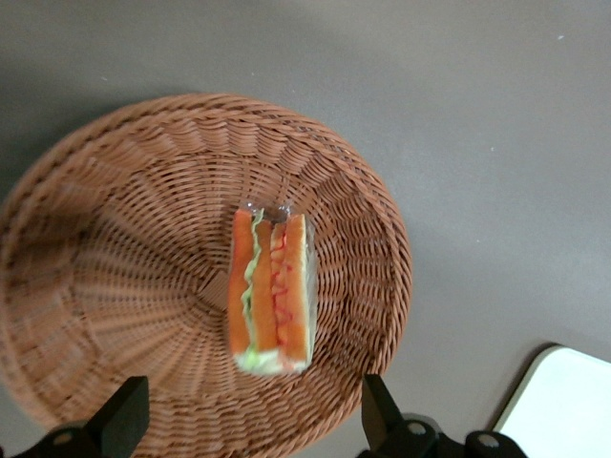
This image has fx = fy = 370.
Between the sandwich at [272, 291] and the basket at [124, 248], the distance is 0.127m.
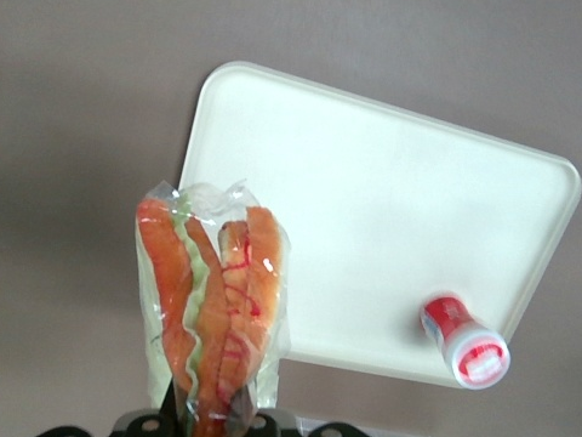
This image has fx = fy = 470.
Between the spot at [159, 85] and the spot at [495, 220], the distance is 0.344m.
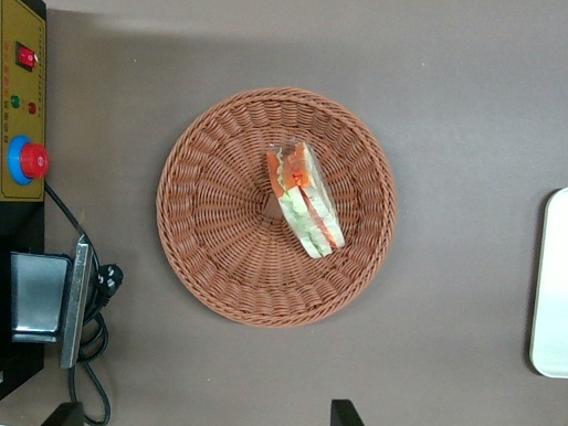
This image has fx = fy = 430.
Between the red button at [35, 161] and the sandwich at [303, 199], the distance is 0.305m.
